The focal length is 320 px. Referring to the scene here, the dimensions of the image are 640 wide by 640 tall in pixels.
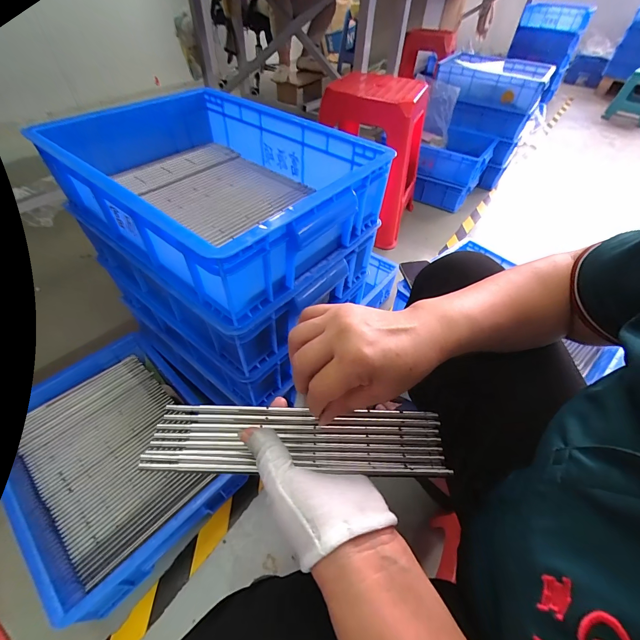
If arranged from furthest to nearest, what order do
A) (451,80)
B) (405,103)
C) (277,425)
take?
(451,80), (405,103), (277,425)

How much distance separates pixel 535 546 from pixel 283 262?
311 millimetres

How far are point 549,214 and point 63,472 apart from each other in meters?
2.466

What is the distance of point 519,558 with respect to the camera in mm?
192

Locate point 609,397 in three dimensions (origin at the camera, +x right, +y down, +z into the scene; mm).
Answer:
(182, 49, 202)

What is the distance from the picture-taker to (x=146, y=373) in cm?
71.2

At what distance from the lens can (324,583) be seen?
0.650 ft

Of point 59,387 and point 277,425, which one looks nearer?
point 277,425

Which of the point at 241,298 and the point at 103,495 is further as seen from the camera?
the point at 103,495

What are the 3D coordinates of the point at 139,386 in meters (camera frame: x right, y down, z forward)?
(-0.389, 0.144, 0.692)

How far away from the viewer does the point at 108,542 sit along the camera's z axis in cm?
52.6

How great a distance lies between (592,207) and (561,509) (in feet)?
7.856

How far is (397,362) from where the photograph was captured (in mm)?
244

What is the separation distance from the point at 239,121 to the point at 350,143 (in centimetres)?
22.6

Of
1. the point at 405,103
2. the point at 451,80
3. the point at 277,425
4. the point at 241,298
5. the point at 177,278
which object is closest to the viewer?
the point at 277,425

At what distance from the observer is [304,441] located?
28.3cm

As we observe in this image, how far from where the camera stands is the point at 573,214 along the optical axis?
6.301 ft

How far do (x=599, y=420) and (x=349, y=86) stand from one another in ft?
3.323

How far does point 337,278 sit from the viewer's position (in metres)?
0.462

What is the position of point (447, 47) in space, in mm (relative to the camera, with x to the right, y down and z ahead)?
(728, -1550, 1825)

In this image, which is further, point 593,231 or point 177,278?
point 593,231

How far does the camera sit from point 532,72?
4.141 ft

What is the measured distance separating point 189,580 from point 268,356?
413 mm
